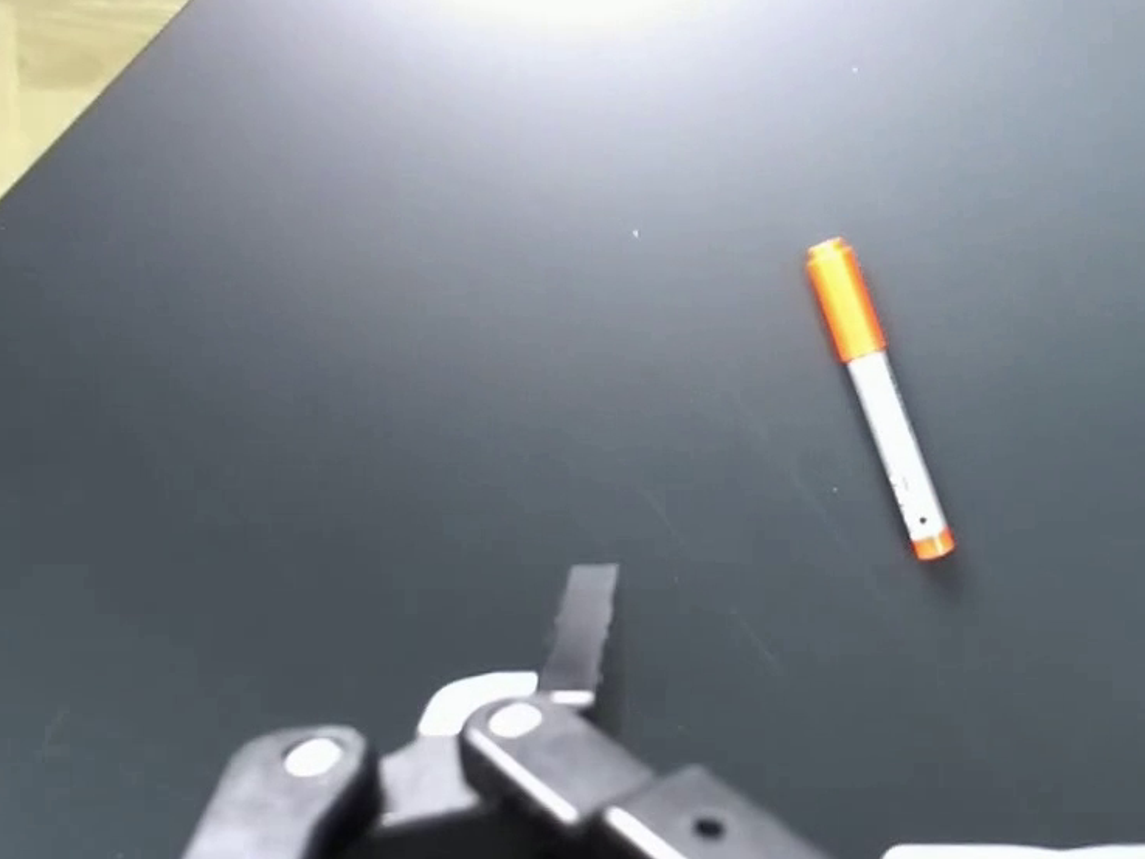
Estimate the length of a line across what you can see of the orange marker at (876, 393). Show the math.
Actual span: about 14.1 cm
Opposite edges: (823, 242), (936, 559)
Span in pixels = sqrt((936 - 823)^2 + (559 - 242)^2) = 337 px
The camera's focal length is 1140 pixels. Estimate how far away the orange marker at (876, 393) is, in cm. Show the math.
Distance = focal length * actual span / span in pixels = 1140 * 14.1 / 337 = 47.7 cm
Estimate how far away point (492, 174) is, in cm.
49.1
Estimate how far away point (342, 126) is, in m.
0.494
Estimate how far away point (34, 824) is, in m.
0.574
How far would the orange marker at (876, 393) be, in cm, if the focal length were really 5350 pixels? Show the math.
Distance = focal length * actual span / span in pixels = 5350 * 14.1 / 337 = 223.8 cm
